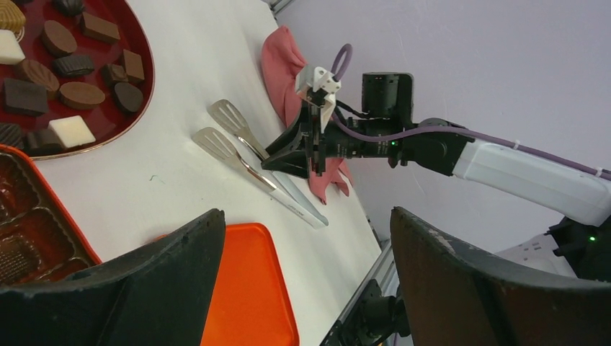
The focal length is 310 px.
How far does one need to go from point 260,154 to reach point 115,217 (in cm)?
24.2

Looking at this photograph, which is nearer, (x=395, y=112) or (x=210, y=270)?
(x=210, y=270)

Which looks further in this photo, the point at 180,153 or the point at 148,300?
the point at 180,153

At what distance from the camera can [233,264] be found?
1.283 ft

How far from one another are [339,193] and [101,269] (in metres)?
0.650

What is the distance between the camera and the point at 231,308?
363 mm

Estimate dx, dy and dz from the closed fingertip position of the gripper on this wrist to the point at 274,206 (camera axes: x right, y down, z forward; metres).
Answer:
(-0.057, 0.034, 0.357)

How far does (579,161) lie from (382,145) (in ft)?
1.674

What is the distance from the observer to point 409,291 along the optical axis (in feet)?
0.383

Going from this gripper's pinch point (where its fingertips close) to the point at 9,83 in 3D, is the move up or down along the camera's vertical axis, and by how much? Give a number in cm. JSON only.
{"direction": "up", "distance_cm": 9.3}

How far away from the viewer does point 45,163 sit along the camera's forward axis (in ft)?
0.891

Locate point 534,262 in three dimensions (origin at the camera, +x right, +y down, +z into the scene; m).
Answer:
(0.298, 0.117, 0.410)

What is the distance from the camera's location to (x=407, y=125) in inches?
16.32

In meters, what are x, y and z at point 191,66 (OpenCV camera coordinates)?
(-0.182, -0.164, 0.473)

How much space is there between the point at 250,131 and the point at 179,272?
435mm

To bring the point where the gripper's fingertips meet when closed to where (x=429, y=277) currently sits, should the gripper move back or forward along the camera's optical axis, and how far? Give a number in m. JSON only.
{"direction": "back", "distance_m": 0.050}

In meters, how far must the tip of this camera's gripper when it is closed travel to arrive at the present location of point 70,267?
0.196

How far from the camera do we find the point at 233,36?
0.605 metres

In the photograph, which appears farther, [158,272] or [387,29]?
[387,29]

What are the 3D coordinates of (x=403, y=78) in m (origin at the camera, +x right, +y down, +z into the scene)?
(0.119, -0.122, 0.399)

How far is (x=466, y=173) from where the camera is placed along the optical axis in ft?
1.319

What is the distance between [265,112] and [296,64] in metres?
0.123

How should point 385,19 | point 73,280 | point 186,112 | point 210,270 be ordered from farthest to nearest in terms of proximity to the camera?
point 385,19 > point 186,112 > point 210,270 > point 73,280

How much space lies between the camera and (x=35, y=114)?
0.265 metres

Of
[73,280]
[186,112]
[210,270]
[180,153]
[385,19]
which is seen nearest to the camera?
[73,280]

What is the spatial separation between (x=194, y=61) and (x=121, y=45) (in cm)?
12.0

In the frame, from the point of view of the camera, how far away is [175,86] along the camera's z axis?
43.2cm
